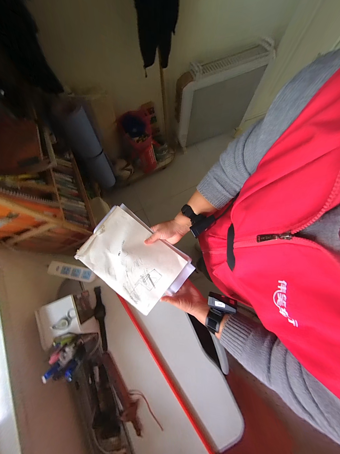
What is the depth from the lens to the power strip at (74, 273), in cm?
63.3
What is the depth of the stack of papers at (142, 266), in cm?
43.7
